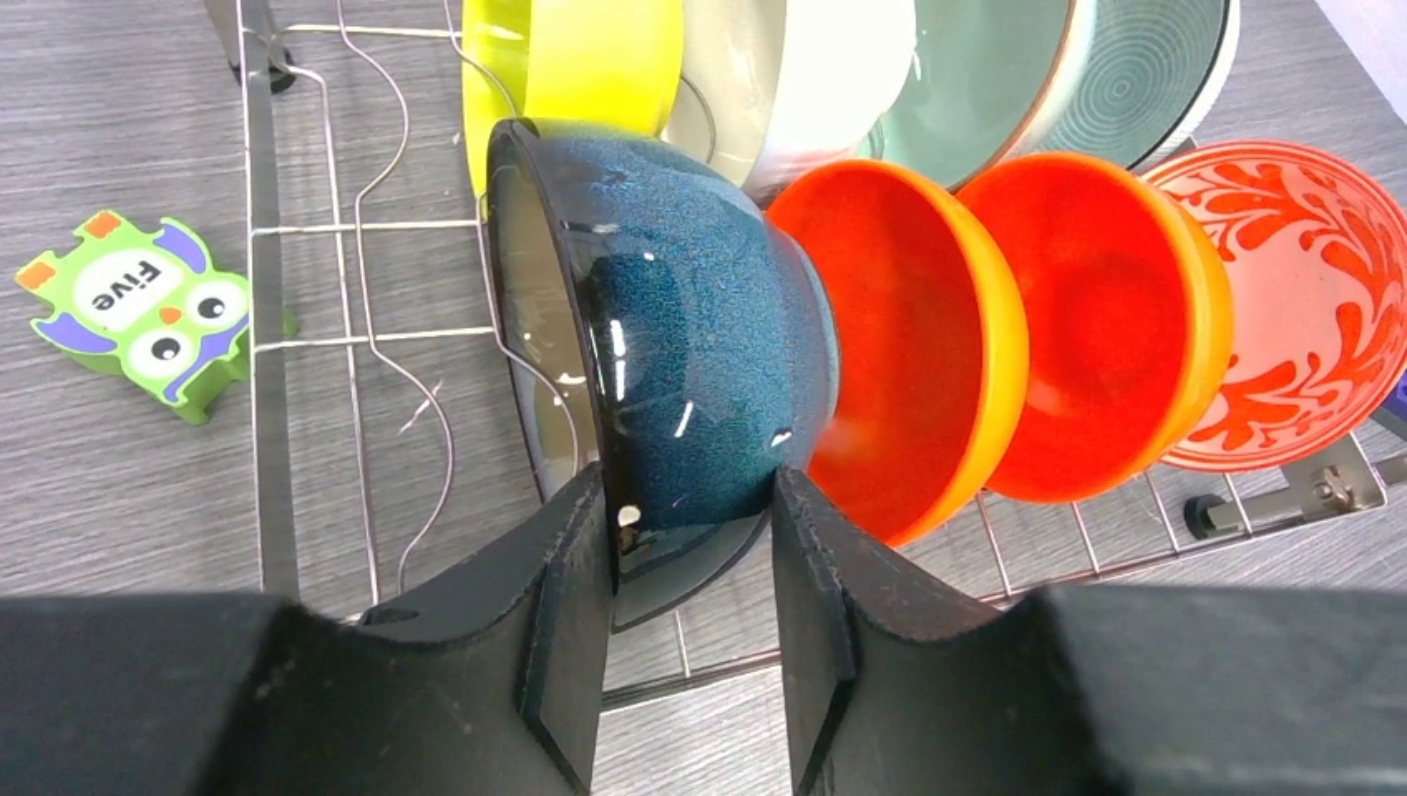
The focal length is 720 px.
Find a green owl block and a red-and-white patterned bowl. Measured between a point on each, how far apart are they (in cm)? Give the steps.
Green owl block: at (148, 322), depth ≈ 23.2 cm
Red-and-white patterned bowl: at (1301, 219), depth ≈ 25.1 cm
Gap in the image plane ≈ 39.5 cm
Depth gap = 25.1 - 23.2 = 1.9 cm
Total distance = √(gap in the image plane² + depth gap²) = √(39.5² + 1.9²) = 39.5 cm
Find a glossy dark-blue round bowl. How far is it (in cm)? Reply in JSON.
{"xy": [657, 291], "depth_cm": 12.6}
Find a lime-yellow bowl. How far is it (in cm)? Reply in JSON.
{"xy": [583, 57], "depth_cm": 18.0}
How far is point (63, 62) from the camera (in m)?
0.275
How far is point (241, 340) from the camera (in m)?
0.239
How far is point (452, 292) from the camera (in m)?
0.281
